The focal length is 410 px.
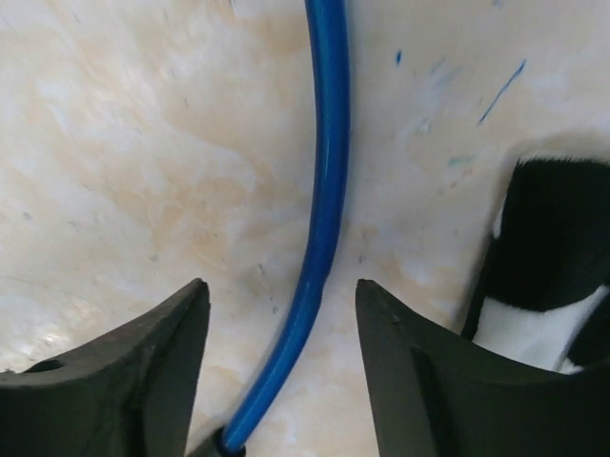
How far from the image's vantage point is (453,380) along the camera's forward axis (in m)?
0.064

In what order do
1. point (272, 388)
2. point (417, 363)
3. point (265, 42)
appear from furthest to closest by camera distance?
point (272, 388)
point (265, 42)
point (417, 363)

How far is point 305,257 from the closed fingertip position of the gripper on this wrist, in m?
0.023

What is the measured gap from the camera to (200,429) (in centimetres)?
20.5

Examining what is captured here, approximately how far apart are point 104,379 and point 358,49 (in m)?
0.123

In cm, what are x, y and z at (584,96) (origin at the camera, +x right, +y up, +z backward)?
(9.9, 4.7, -14.7)

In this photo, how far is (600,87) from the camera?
0.478 feet

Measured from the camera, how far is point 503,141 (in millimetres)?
152

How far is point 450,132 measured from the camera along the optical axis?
15.0 cm

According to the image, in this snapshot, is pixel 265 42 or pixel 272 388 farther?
pixel 272 388

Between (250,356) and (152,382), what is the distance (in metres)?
0.106

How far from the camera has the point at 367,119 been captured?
148 millimetres

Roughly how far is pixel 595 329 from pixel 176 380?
169 millimetres

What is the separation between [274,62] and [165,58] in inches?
1.44

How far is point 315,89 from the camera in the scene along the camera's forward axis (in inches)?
5.59

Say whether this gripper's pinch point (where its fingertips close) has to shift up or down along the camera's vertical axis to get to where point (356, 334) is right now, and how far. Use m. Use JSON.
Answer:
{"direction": "down", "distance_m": 0.026}

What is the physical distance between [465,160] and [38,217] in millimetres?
165

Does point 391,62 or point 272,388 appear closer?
point 391,62

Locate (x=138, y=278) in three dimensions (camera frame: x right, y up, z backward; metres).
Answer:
(-0.069, -0.021, -0.170)

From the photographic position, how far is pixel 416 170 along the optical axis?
0.510 feet

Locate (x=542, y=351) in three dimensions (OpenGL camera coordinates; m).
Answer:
(0.091, -0.047, -0.157)

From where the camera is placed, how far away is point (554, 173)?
5.59 inches

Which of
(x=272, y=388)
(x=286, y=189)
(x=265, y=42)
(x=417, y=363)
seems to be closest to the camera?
(x=417, y=363)

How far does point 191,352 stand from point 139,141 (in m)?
0.078

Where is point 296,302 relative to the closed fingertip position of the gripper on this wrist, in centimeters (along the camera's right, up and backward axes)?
(0.4, -1.0, -2.6)

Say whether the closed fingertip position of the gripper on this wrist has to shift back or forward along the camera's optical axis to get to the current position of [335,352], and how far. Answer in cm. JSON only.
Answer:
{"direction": "forward", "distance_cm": 4.0}

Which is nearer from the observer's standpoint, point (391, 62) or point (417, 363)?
point (417, 363)
